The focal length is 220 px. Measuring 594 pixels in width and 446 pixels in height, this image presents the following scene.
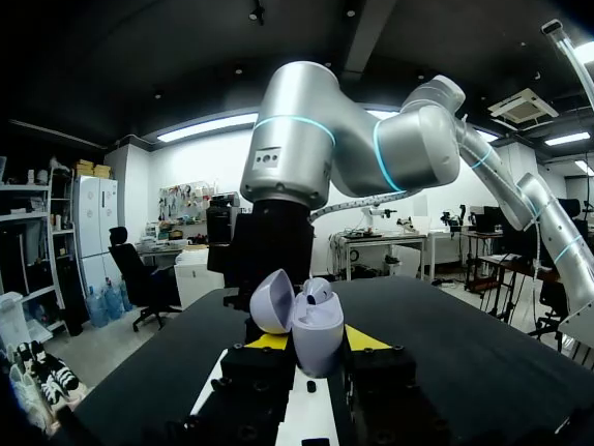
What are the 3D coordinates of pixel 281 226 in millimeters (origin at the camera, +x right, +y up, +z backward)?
(-14, -3, -202)

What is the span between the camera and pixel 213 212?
2663 millimetres

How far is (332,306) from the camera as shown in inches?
3.91

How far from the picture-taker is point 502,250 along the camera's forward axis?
0.758 meters

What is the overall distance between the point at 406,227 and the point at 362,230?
547 mm

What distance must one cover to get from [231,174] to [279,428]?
329.8 centimetres

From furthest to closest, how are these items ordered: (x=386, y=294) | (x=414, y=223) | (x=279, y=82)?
(x=414, y=223), (x=386, y=294), (x=279, y=82)

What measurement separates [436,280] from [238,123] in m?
3.702

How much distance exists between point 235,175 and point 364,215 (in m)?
1.949

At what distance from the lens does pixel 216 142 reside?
3.200m

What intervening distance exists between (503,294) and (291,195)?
3.014 metres

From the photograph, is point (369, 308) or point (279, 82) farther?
point (369, 308)

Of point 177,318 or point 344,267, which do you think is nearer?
point 177,318

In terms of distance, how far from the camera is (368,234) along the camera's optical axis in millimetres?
2318

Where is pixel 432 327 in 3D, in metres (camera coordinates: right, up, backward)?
(0.244, -0.188, -0.309)

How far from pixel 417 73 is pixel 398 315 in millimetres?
3478

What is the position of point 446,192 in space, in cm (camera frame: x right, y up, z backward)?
(238.5, 55.1, -291.8)

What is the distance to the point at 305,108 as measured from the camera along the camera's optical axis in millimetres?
210

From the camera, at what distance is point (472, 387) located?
13.8 cm

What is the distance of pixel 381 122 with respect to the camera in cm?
24.2

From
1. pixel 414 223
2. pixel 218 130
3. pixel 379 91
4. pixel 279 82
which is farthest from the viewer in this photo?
pixel 218 130

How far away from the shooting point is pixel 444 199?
2917mm

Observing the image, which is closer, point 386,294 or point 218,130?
point 386,294
